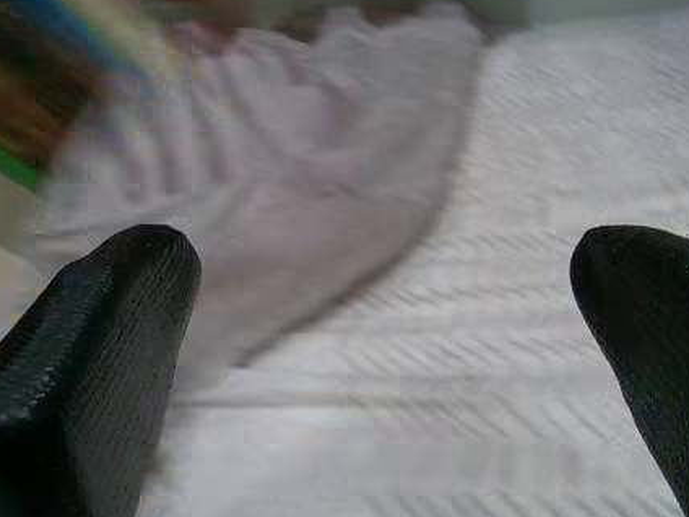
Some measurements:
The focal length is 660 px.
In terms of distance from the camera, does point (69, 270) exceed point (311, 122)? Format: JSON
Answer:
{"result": false}
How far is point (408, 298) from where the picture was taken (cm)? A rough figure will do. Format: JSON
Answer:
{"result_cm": 54}
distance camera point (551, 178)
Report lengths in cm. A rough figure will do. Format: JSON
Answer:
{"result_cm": 65}
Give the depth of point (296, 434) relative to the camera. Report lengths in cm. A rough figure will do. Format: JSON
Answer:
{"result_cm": 45}
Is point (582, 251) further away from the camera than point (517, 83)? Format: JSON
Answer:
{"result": false}
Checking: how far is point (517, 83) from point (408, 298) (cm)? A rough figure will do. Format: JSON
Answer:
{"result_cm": 42}
